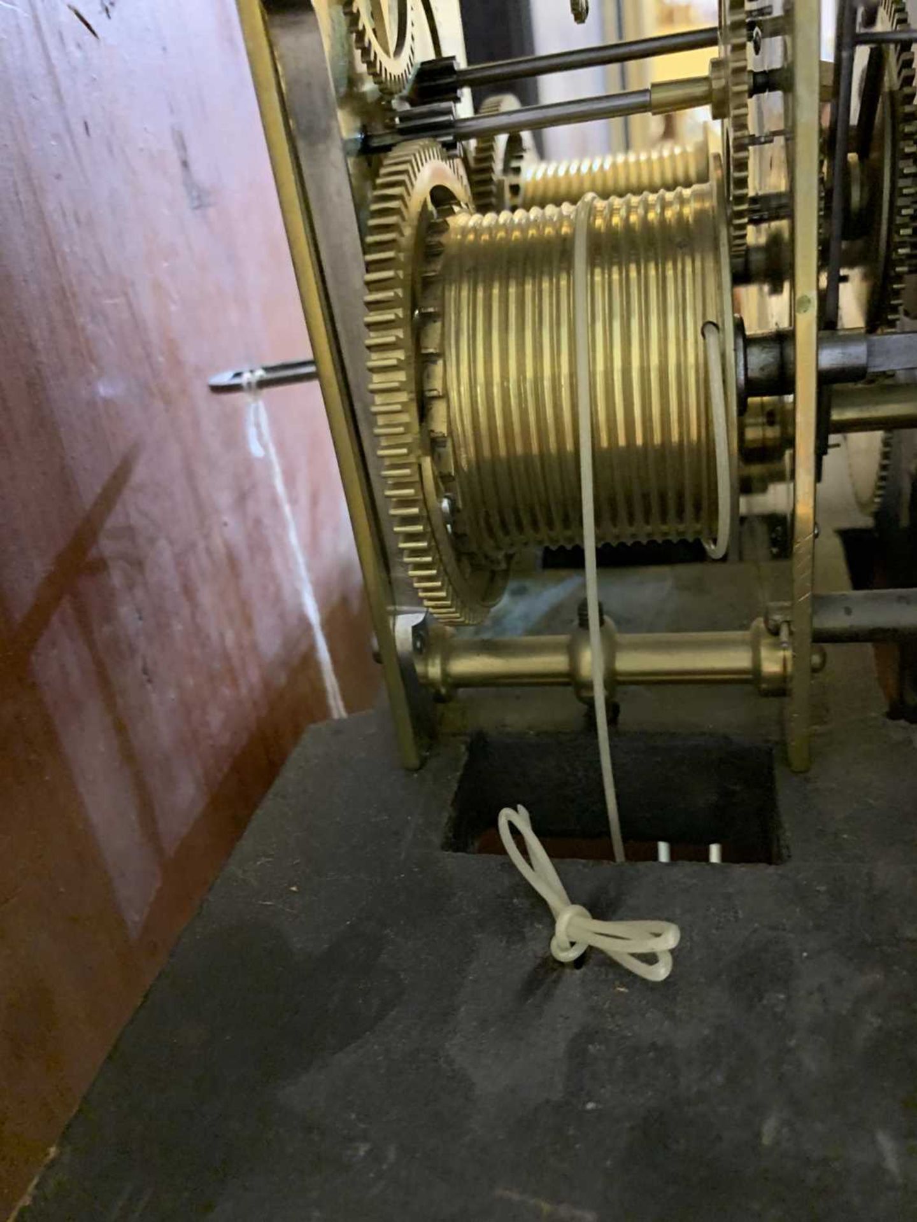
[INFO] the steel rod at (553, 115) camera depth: 22.6 centimetres.
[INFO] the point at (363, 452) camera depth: 20.7 centimetres.
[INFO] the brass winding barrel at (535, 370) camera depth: 19.9 centimetres.
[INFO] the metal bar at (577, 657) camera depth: 21.8 centimetres.
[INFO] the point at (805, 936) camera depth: 18.2 centimetres.
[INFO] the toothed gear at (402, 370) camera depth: 19.4 centimetres.
